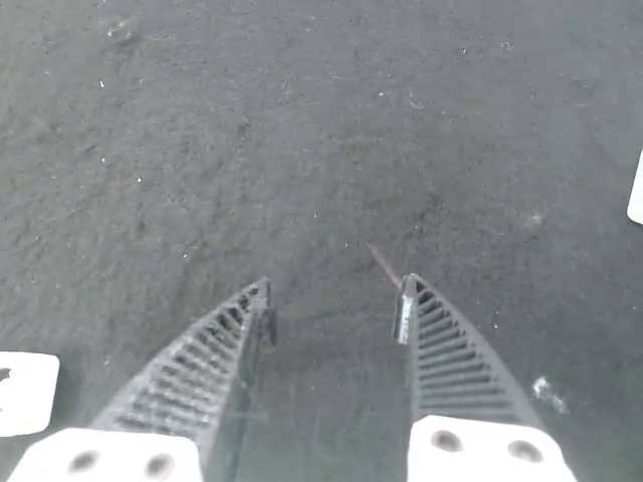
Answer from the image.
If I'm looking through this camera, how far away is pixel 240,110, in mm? 220 mm
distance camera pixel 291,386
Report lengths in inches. 6.9 in
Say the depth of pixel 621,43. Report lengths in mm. 208 mm
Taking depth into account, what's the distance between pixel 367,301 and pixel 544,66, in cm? 13.5 cm
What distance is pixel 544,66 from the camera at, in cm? 20.9 cm
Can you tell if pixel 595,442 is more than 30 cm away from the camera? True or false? false
